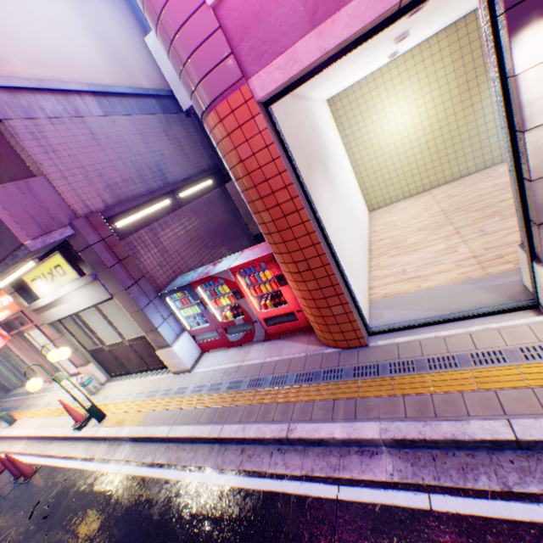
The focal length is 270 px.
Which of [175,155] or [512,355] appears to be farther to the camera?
[175,155]

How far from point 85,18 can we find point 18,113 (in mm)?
4414

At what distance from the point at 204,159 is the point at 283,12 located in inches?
320

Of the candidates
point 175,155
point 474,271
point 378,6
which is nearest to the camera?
point 378,6

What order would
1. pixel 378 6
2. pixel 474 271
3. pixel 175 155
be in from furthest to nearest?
pixel 175 155 → pixel 474 271 → pixel 378 6

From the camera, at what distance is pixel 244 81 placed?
3.40 meters

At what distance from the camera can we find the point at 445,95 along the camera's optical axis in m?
8.55

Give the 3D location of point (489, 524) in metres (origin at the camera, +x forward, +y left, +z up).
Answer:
(2.55, -2.04, -2.38)

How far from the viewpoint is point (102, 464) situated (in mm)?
5906

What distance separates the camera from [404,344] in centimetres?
454

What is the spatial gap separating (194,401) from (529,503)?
5.32 meters

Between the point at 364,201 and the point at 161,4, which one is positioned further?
the point at 364,201

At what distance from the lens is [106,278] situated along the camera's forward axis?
20.4ft

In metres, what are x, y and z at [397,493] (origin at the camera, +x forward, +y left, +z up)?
(3.07, -1.42, -2.51)

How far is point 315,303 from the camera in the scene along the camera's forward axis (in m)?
4.80

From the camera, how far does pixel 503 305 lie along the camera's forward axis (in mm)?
4172

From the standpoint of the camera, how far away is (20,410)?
1066cm

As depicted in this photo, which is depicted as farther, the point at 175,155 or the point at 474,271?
the point at 175,155

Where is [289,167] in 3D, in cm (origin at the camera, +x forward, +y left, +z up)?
(392, -26, 150)

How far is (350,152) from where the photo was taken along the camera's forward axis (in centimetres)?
1012

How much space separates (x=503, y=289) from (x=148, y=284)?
286 inches

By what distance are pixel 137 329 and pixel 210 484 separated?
7.63 metres

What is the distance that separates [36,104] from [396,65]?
9792mm
